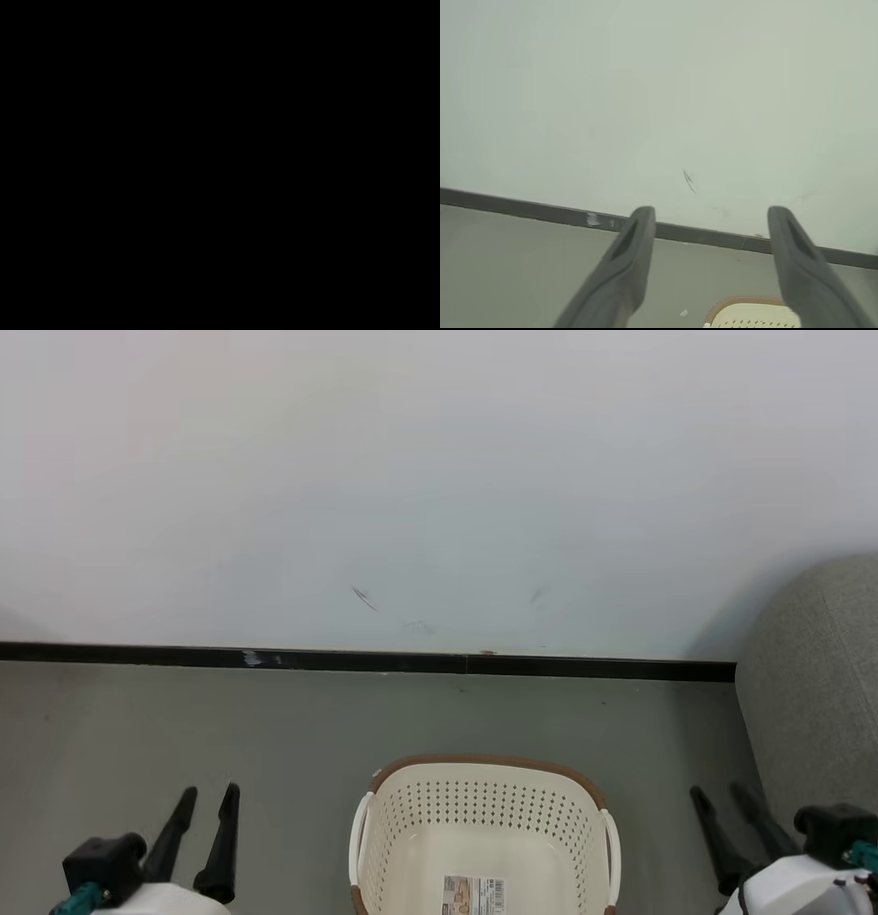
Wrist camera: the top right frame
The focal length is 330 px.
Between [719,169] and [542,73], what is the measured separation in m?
0.349

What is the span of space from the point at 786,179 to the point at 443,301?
2.032ft

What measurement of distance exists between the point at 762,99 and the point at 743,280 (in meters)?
0.369

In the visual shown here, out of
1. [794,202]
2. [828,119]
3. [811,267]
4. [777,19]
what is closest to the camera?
[811,267]

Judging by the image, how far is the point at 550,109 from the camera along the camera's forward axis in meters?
0.603

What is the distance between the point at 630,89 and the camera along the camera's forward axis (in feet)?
1.829

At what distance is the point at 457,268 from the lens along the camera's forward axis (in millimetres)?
610

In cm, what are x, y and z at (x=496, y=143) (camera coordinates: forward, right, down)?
(65.9, -29.7, -3.8)

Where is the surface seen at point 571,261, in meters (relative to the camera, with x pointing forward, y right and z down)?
(0.645, -0.161, 0.187)

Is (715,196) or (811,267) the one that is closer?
(811,267)

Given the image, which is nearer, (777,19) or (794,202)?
(777,19)

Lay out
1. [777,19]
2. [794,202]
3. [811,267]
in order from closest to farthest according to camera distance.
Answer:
[811,267] → [777,19] → [794,202]

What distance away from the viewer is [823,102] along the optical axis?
0.511 metres

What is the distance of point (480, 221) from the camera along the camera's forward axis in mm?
706

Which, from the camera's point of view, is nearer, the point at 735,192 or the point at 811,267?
the point at 811,267

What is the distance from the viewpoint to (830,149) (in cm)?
55.9

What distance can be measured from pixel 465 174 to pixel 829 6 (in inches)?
28.67

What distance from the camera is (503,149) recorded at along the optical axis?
0.666m

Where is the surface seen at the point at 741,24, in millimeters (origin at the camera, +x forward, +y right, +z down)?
(469, 122, -207)

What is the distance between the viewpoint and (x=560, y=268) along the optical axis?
2.067 ft

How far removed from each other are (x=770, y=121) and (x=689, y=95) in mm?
147

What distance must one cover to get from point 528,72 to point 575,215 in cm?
30.7

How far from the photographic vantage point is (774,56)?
48.6 centimetres
